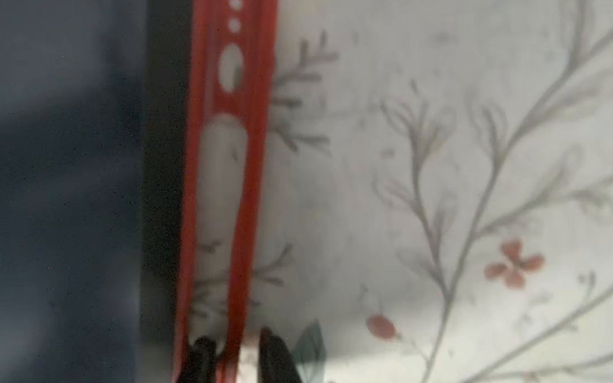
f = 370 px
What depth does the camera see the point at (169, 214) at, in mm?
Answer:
82 millimetres
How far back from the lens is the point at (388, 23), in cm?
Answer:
7.4 centimetres
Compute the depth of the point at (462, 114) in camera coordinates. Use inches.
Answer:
3.3 inches
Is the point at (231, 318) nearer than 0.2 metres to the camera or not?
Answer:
yes
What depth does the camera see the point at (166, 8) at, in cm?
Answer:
6.6 centimetres
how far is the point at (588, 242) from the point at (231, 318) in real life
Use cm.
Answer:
8.3 centimetres
